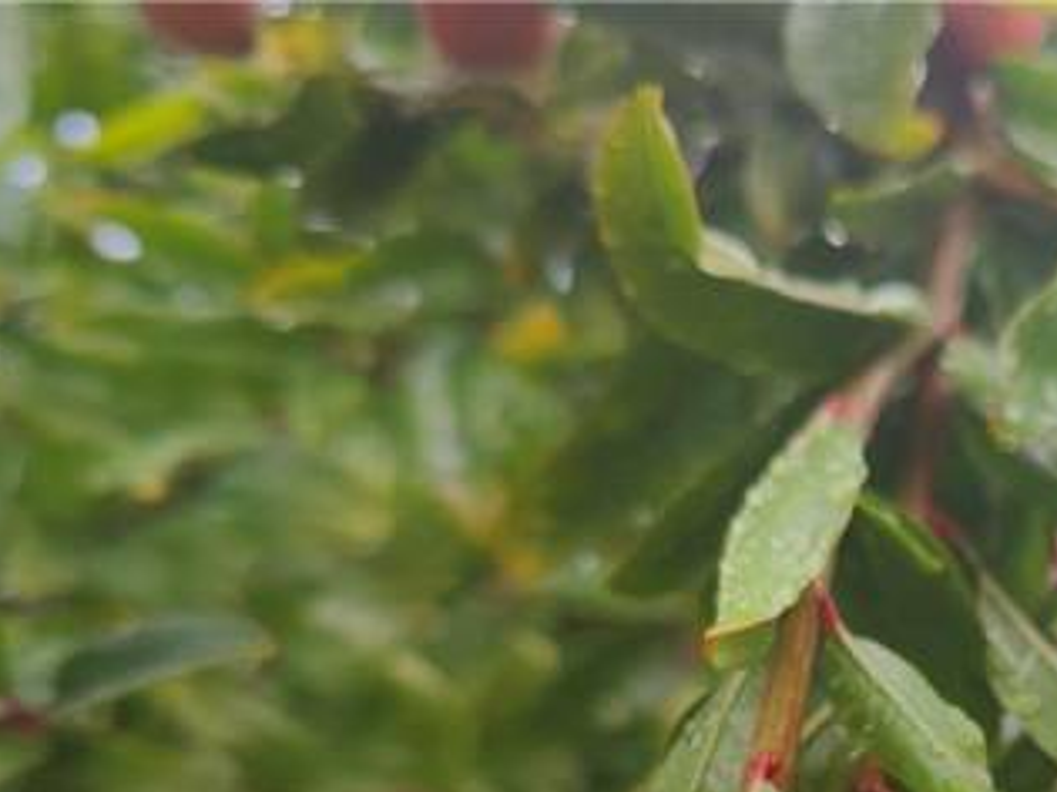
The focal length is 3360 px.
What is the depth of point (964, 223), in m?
0.379
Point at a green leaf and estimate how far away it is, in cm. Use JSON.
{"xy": [719, 266], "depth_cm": 32.8}
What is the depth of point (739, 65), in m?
0.410
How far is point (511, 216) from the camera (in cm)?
45.3
